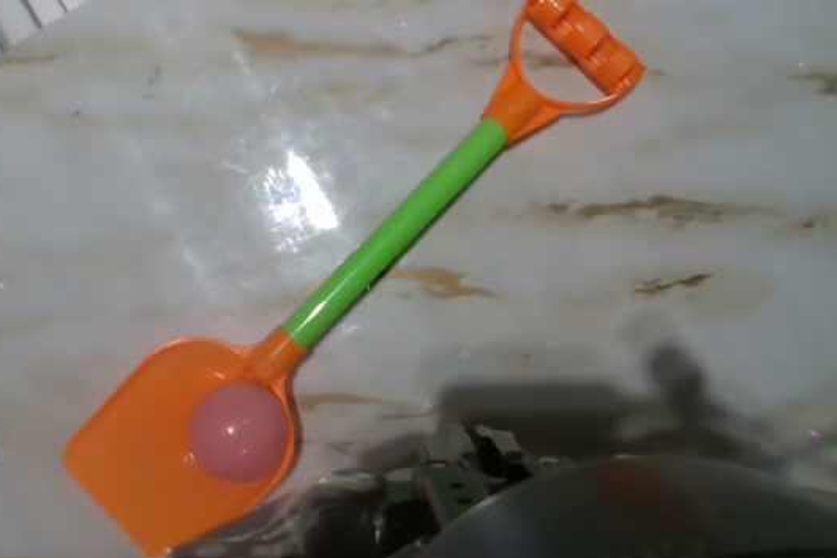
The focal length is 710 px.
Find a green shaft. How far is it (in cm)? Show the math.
Pixel: (477, 149)
Endpoints: (292, 339), (499, 126)
Apparent span = sqrt((499 - 292)^2 + (339 - 126)^2) = 297 px
Physical span: about 16.6 cm
Distance from the camera = focal length * physical span / apparent span = 710 * 16.6 / 297 = 39.7 cm
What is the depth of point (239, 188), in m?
0.425
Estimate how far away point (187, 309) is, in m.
0.425
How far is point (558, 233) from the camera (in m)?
0.421
